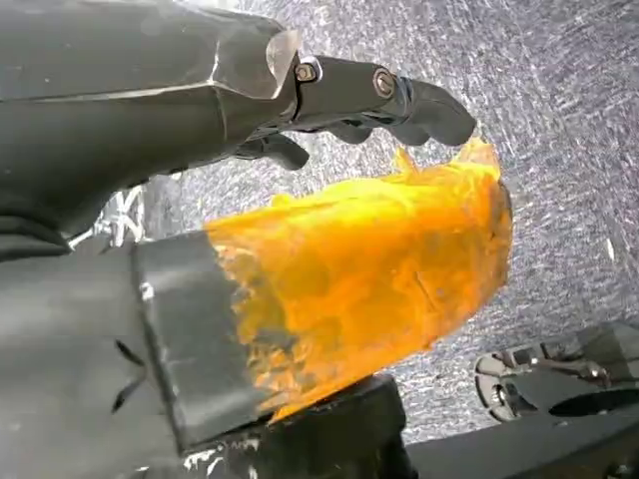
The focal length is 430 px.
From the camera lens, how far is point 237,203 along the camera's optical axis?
88.1cm

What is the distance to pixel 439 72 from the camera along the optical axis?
1.974 feet

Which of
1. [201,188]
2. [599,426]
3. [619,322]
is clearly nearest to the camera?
[599,426]

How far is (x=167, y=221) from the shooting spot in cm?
103.6

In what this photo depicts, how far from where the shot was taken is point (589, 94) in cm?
47.0

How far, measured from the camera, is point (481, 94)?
22.01 inches

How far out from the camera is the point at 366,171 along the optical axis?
67.3 centimetres

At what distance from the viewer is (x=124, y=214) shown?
1.11m

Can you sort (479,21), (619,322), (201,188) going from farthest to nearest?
(201,188)
(479,21)
(619,322)

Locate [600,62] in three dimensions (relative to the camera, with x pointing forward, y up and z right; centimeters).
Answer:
(46.4, 20.7, 32.7)

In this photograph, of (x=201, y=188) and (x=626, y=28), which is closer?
(x=626, y=28)

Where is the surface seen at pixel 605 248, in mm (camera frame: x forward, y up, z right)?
(452, -11, 325)

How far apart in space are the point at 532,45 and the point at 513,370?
410mm

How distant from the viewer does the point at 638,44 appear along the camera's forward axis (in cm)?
44.0

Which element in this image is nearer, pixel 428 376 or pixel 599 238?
pixel 599 238

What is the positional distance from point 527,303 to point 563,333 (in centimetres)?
5.3

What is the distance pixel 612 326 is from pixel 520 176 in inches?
8.16

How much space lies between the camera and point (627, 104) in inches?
17.46

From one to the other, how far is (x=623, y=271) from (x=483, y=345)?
0.19 m

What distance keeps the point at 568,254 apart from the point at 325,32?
54.4 cm

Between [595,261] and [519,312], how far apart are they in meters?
0.11

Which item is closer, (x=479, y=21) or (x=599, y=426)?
(x=599, y=426)

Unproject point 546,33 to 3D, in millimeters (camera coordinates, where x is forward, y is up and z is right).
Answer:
(507, 259, 284)
